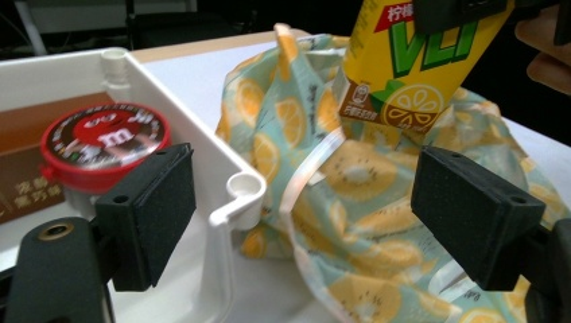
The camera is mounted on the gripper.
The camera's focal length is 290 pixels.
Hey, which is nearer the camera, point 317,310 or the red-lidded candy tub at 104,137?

red-lidded candy tub at 104,137

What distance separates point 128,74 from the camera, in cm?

23

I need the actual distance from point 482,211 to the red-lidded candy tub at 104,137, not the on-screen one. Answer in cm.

17

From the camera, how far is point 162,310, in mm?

168

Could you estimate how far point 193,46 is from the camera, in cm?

49

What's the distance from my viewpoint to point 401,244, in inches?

7

